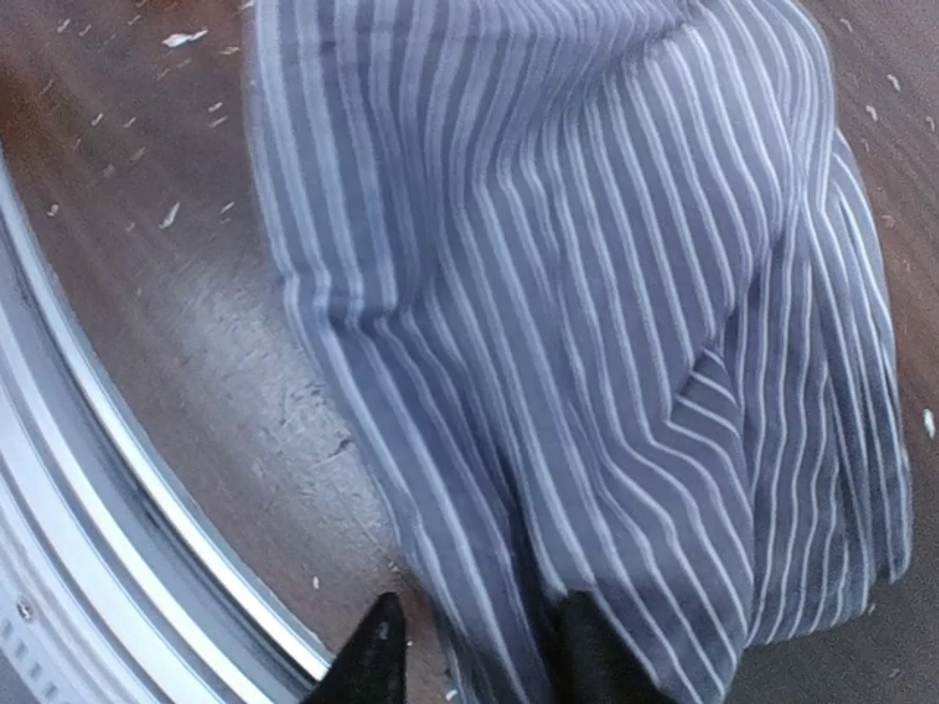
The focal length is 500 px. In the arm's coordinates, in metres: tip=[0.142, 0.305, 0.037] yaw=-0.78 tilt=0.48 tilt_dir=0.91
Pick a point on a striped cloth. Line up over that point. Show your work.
Striped cloth: at (568, 226)
Going straight down, the gripper lands at: (484, 616)
Offset right in the image: about 0.020 m
Offset up in the image: about 0.081 m
Image right, in the arm's axes = (cos(yaw), sin(yaw)) = (cos(-0.78), sin(-0.78)) = (0.711, -0.703)
Image up, in the arm's axes = (-sin(yaw), cos(yaw)) = (0.703, 0.711)
Move = offset right * image right + offset up * image up = 0.020 * (0.711, -0.703) + 0.081 * (0.703, 0.711) = (0.071, 0.044) m
Target = tip + move = (0.142, 0.305) + (0.071, 0.044) = (0.213, 0.349) m
Distance to move = sqrt(0.071^2 + 0.044^2) = 0.084 m
Already lined up (within 0.02 m)? 0.084 >= 0.02, so no
